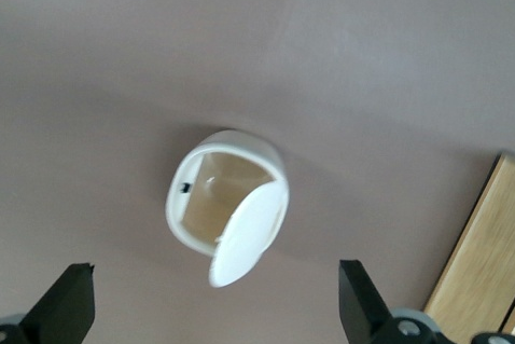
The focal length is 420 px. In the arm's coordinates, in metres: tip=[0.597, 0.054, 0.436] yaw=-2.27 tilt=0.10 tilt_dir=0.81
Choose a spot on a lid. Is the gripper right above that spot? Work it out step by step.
Lid: at (249, 231)
Going straight down, the gripper lands at: (271, 115)
Gap right in the picture ≈ -0.017 m
Gap up in the picture ≈ -0.104 m
Picture right, in the arm's axes = (cos(yaw), sin(yaw)) = (cos(-2.27), sin(-2.27)) = (-0.644, -0.765)
Picture up, in the arm's axes = (-sin(yaw), cos(yaw)) = (0.765, -0.644)
Move = gap right × picture right + gap up × picture up = -0.017 × (-0.644, -0.765) + (-0.104) × (0.765, -0.644) = (-0.069, 0.080) m
Target = tip + move = (0.597, 0.054) + (-0.069, 0.080) = (0.528, 0.134) m
Length of the move = √((-0.069)² + 0.080²) = 0.106 m
Lined up (within 0.02 m)? 0.106 ≥ 0.02, so no
